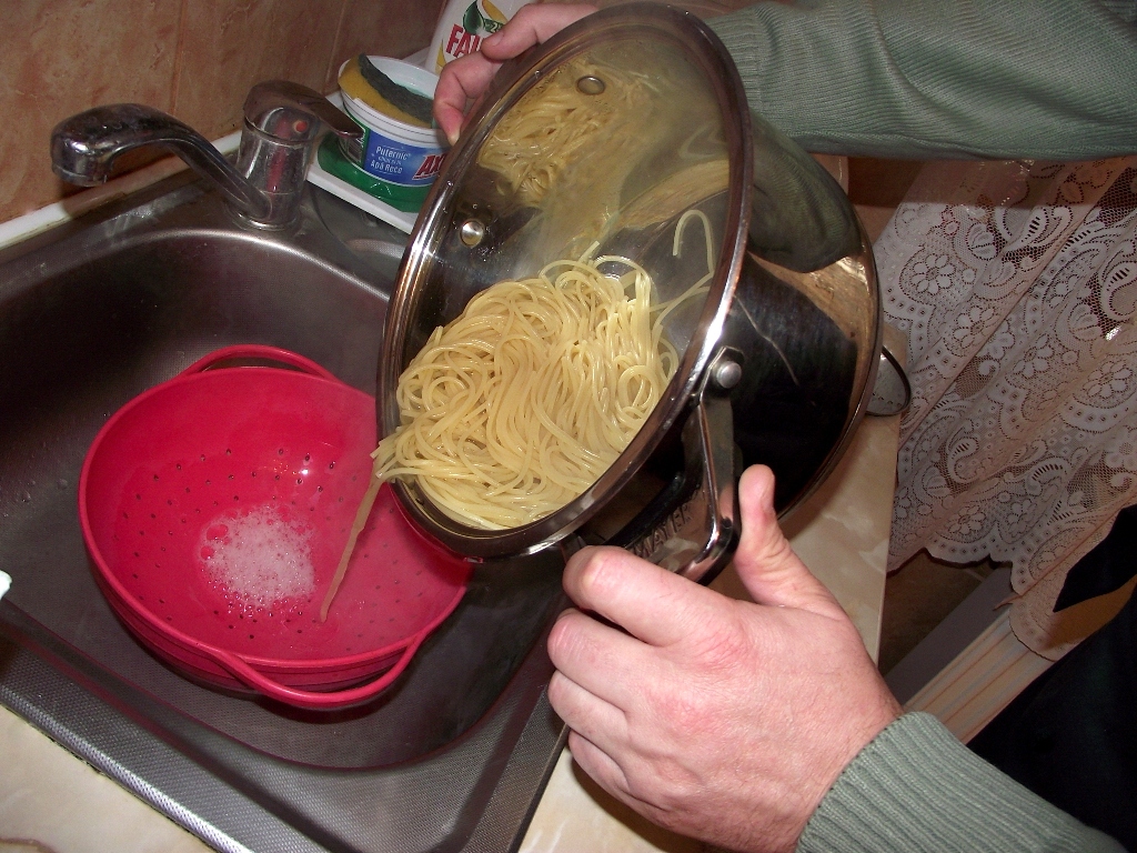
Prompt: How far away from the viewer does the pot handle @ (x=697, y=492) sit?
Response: about 50.7 cm

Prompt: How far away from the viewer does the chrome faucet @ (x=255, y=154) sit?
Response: about 80.1 cm

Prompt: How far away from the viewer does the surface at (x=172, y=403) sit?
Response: about 73.9 cm

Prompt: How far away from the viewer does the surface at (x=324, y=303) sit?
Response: about 86.3 cm

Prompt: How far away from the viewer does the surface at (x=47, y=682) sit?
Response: about 55.7 cm

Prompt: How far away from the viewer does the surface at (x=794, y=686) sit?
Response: about 51.4 cm

